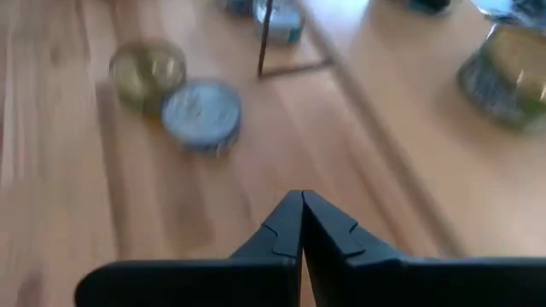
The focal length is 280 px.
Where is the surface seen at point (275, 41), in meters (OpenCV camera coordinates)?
(-0.006, -0.174, 0.425)

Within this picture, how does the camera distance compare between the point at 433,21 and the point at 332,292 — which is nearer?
the point at 332,292

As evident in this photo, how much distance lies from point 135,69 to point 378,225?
0.325 m

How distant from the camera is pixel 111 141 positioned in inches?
11.75

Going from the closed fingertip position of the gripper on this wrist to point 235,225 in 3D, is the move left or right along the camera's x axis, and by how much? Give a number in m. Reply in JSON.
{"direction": "left", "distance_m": 0.055}

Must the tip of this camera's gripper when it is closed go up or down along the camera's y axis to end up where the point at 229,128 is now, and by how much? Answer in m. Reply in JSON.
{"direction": "up", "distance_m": 0.047}

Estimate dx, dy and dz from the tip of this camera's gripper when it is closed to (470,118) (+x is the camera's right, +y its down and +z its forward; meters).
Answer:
(0.137, -0.047, 0.103)

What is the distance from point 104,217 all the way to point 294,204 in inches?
9.67

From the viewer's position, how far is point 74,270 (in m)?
0.237

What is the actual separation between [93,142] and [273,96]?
216 millimetres

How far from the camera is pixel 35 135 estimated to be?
0.286m

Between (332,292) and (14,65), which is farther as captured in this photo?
(14,65)

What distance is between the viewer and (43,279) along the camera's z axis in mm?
230

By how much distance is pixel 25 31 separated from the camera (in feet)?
1.140

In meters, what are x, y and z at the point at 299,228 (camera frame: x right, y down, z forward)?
(0.005, 0.020, 0.074)

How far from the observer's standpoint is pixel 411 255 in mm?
301

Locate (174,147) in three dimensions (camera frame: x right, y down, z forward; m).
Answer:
(-0.117, -0.008, 0.310)

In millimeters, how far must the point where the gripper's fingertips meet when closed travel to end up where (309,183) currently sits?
212

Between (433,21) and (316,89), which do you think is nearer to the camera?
(433,21)

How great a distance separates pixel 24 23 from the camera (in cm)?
35.3

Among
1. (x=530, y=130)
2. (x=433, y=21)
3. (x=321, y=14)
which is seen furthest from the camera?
(x=321, y=14)

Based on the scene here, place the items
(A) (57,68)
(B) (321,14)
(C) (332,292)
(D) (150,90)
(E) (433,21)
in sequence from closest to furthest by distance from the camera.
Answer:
(C) (332,292) < (E) (433,21) < (D) (150,90) < (A) (57,68) < (B) (321,14)

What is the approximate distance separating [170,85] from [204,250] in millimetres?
182

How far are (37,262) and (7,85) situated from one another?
0.207m

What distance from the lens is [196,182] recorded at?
0.968ft

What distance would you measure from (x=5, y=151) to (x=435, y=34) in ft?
1.411

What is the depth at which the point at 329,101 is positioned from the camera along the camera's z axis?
38.8cm
